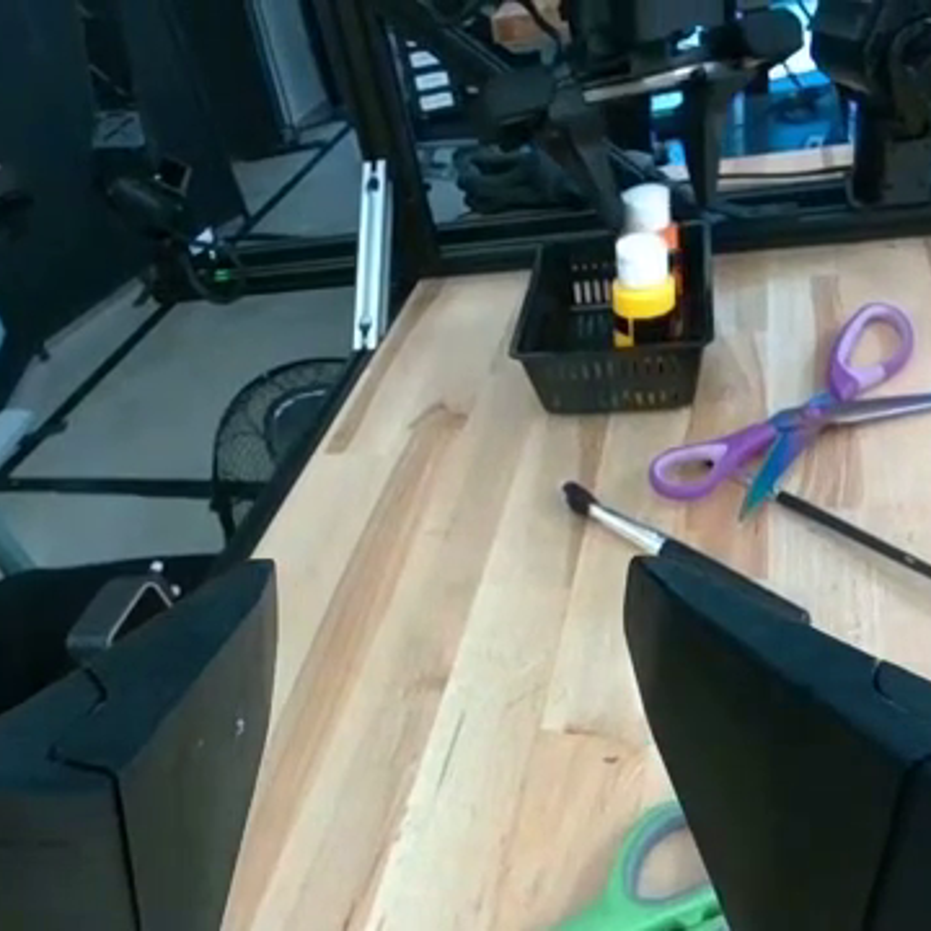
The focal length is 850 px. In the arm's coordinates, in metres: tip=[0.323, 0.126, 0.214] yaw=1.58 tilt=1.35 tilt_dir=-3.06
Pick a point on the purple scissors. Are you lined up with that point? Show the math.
Purple scissors: at (691, 466)
Going straight down, the gripper lands: below the image
Error right in the image ≈ 0.087 m
Error up in the image ≈ 0.288 m
Image right, in the arm's axes = (cos(yaw), sin(yaw)) = (cos(1.58), sin(1.58)) = (-0.009, 1.000)
Image up, in the arm's axes = (-sin(yaw), cos(yaw)) = (-1.000, -0.009)
Move = error right × image right + error up × image up = 0.087 × (-0.009, 1.000) + 0.288 × (-1.000, -0.009) = (-0.289, 0.084) m
Target = tip + move = (0.323, 0.126) + (-0.289, 0.084) = (0.034, 0.210) m
Distance to move = √((-0.289)² + 0.084²) = 0.301 m
Lined up (within 0.02 m)? 0.301 ≥ 0.02, so no
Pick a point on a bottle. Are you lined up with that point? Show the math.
Bottle: at (645, 285)
Going straight down, the gripper lands: below the image
Error right in the image ≈ 0.087 m
Error up in the image ≈ 0.347 m
Image right, in the arm's axes = (cos(yaw), sin(yaw)) = (cos(1.58), sin(1.58)) = (-0.009, 1.000)
Image up, in the arm's axes = (-sin(yaw), cos(yaw)) = (-1.000, -0.009)
Move = error right × image right + error up × image up = 0.087 × (-0.009, 1.000) + 0.347 × (-1.000, -0.009) = (-0.348, 0.084) m
Target = tip + move = (0.323, 0.126) + (-0.348, 0.084) = (-0.025, 0.210) m
Distance to move = √((-0.348)² + 0.084²) = 0.358 m
Lined up (within 0.02 m)? 0.358 ≥ 0.02, so no
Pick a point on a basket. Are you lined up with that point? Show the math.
Basket: at (593, 378)
Going straight down, the gripper lands: below the image
Error right in the image ≈ 0.051 m
Error up in the image ≈ 0.349 m
Image right, in the arm's axes = (cos(yaw), sin(yaw)) = (cos(1.58), sin(1.58)) = (-0.009, 1.000)
Image up, in the arm's axes = (-sin(yaw), cos(yaw)) = (-1.000, -0.009)
Move = error right × image right + error up × image up = 0.051 × (-0.009, 1.000) + 0.349 × (-1.000, -0.009) = (-0.349, 0.048) m
Target = tip + move = (0.323, 0.126) + (-0.349, 0.048) = (-0.026, 0.174) m
Distance to move = √((-0.349)² + 0.048²) = 0.352 m
Lined up (within 0.02 m)? 0.352 ≥ 0.02, so no
